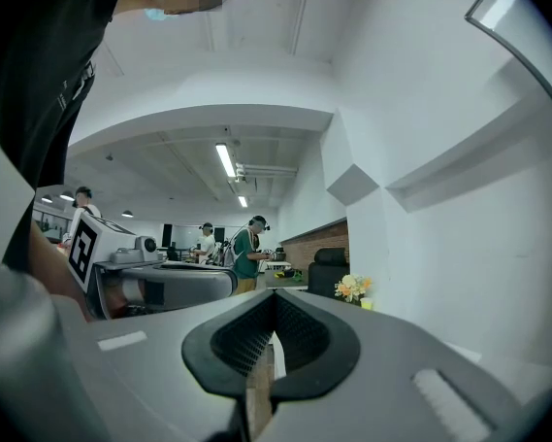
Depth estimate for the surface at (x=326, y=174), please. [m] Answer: Approximately 1.13 metres.
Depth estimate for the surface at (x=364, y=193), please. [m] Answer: Approximately 0.89 metres.
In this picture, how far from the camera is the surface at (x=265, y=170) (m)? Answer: Approximately 2.94 metres.
